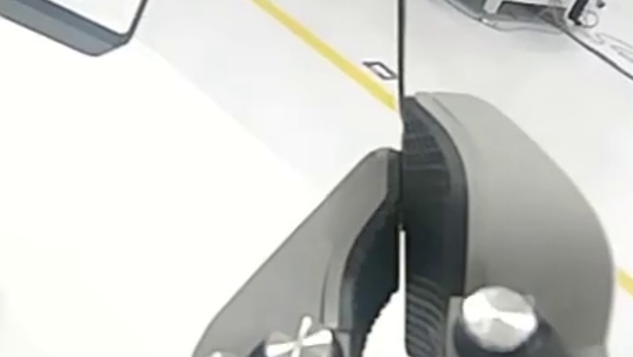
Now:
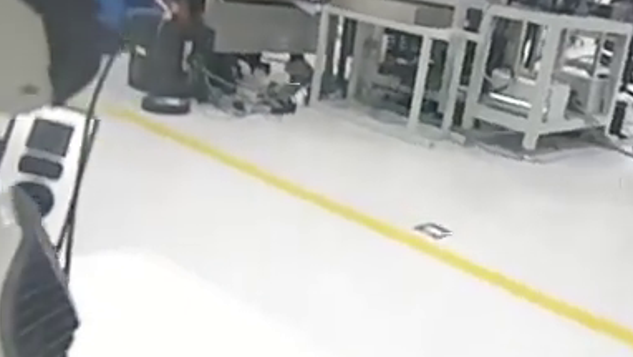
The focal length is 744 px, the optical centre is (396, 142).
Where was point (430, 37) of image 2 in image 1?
out of view
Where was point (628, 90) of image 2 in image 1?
out of view
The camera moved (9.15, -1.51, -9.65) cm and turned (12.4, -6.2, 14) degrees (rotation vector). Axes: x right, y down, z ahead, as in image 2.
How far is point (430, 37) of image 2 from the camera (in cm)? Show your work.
Same point in image 1: out of view, so can't triangulate
Depth by eye ≈ 403.3 cm
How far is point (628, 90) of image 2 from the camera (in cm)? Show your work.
Same point in image 1: out of view, so can't triangulate
Depth by eye ≈ 474.4 cm
